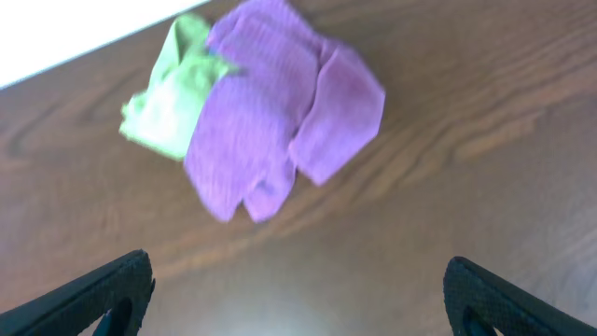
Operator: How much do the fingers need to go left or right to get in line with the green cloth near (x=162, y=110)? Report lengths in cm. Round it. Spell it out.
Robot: fourteen centimetres left
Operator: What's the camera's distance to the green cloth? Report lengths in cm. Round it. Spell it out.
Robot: thirty-one centimetres
